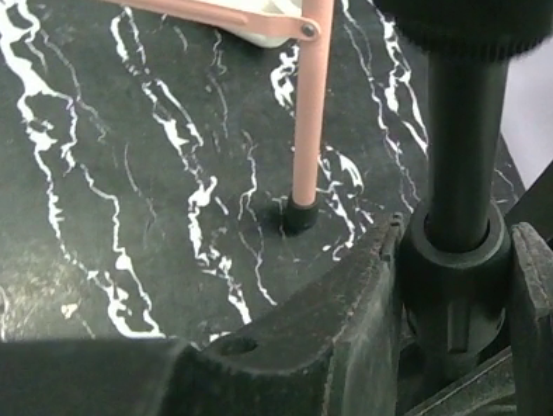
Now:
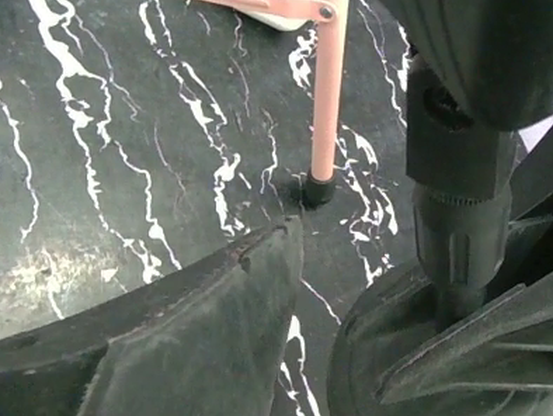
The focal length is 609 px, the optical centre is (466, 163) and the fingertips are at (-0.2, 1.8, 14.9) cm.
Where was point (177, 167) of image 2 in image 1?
[148, 192]
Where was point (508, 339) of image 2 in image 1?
[505, 401]
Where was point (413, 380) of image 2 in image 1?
out of view
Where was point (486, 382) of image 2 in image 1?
out of view
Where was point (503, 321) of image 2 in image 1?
[499, 383]
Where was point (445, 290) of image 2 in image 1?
[437, 355]
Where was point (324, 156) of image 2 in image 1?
[306, 181]
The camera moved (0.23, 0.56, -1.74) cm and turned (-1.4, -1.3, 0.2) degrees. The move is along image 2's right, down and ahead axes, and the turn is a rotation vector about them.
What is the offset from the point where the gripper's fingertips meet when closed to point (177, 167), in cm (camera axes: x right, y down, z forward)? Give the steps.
Same point in image 1: (148, 192)
Lens distortion: small
Corrected for the turn = (148, 192) rotated by (1.4, 1.3, -0.2) degrees = (166, 178)
Parallax in x = 166 - 177 = -11 px
Pixels from centre = 166 - 466 = -300 px
Depth = (focal length × move right - pixels from centre × move ahead) / parallax = (609 × 0.23 - (-300) × (-1.74)) / (-11) = (140.07 - 522) / (-11) = -381.93 / (-11) = 34.7 cm
Right of the camera ≈ -16.6 cm
Down from the camera ≈ 0.3 cm
From the fingertips = (right, down, depth) - fingertips = (-16.6, 0.3, 34.7) - (-0.2, 1.8, 14.9) = (-16.4, -1.5, 19.8) cm
Between the fingers? no
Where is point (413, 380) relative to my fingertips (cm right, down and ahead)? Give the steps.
Same point in image 1: out of view, so can't triangulate
Depth ≈ 18.6 cm
Right of the camera = (x - centre x) × depth / focal length = (413 - 466) × 18.6 / 609 = -1.6 cm
Down from the camera = (y - centre y) × depth / focal length = (380 - 163) × 18.6 / 609 = 6.6 cm
From the fingertips = (right, down, depth) - fingertips = (-1.6, 6.6, 18.6) - (-0.2, 1.8, 14.9) = (-1.4, 4.8, 3.7) cm
Between the fingers? no
